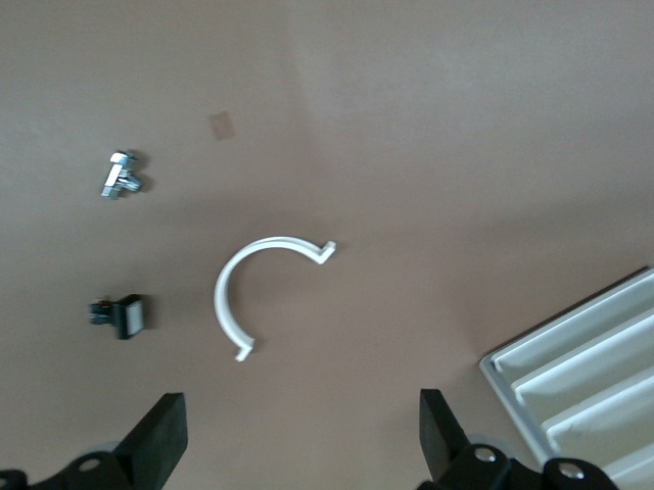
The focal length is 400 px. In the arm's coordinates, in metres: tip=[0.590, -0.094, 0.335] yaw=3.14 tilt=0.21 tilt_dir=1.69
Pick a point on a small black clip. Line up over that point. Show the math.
Small black clip: at (123, 315)
Spot straight below the gripper: (314, 220)
Error right in the image ≈ -0.238 m
Error up in the image ≈ -0.106 m
Image right, in the arm's axes = (cos(yaw), sin(yaw)) = (cos(3.14), sin(3.14)) = (-1.000, 0.002)
Image up, in the arm's axes = (-sin(yaw), cos(yaw)) = (-0.002, -1.000)
Move = error right * image right + error up * image up = -0.238 * (-1.000, 0.002) + (-0.106) * (-0.002, -1.000) = (0.238, 0.106) m
New position = tip + move = (0.590, -0.094) + (0.238, 0.106) = (0.828, 0.012) m
Distance to move = sqrt(0.238^2 + 0.106^2) = 0.261 m
Lined up to begin with (within 0.02 m)? 0.261 >= 0.02, so no
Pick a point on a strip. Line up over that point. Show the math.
Strip: at (221, 296)
Spot straight below the gripper: (314, 220)
Error right in the image ≈ -0.120 m
Error up in the image ≈ -0.091 m
Image right, in the arm's axes = (cos(yaw), sin(yaw)) = (cos(3.14), sin(3.14)) = (-1.000, 0.002)
Image up, in the arm's axes = (-sin(yaw), cos(yaw)) = (-0.002, -1.000)
Move = error right * image right + error up * image up = -0.120 * (-1.000, 0.002) + (-0.091) * (-0.002, -1.000) = (0.120, 0.091) m
New position = tip + move = (0.590, -0.094) + (0.120, 0.091) = (0.710, -0.003) m
Distance to move = sqrt(0.120^2 + 0.091^2) = 0.151 m
Lined up to begin with (within 0.02 m)? 0.151 >= 0.02, so no
